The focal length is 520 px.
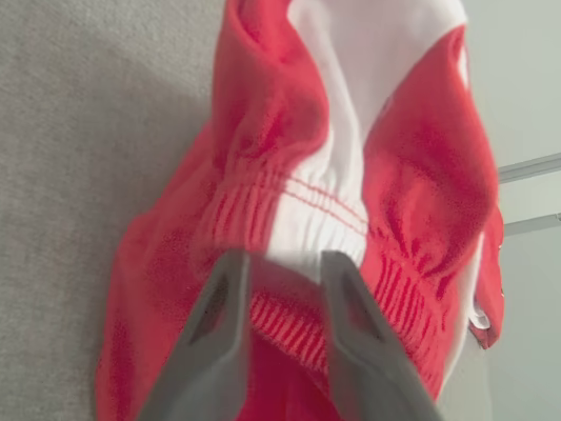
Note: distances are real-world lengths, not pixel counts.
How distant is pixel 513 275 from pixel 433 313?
1.130 m

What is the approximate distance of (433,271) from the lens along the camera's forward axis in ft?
0.380

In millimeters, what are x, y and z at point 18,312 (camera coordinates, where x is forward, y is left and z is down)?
(131, 66, 26)

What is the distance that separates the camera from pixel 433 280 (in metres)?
0.115

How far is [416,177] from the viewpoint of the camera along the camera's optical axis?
0.377ft

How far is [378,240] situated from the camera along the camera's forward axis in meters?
0.112

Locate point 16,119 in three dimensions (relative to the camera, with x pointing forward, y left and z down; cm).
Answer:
(14.1, 7.1, -2.4)

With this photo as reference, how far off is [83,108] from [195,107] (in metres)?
0.056

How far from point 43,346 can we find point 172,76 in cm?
11.2

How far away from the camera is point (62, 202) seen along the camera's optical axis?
148 mm

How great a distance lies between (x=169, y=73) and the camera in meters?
0.201

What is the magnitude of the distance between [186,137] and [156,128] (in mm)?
16

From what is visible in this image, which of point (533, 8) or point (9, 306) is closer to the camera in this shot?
point (9, 306)

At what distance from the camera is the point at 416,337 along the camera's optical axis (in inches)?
4.36

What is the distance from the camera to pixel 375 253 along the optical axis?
0.366ft

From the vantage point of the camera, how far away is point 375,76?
0.366 feet

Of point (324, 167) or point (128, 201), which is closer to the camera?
point (324, 167)

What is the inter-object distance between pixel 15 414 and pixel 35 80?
9.0 centimetres

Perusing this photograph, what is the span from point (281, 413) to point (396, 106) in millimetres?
73

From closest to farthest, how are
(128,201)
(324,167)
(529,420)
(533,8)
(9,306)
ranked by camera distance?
(324,167), (9,306), (128,201), (533,8), (529,420)

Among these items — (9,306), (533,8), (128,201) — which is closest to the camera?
(9,306)

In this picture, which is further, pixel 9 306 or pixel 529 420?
pixel 529 420

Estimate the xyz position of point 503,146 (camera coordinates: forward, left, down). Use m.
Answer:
(1.137, -0.494, -0.141)
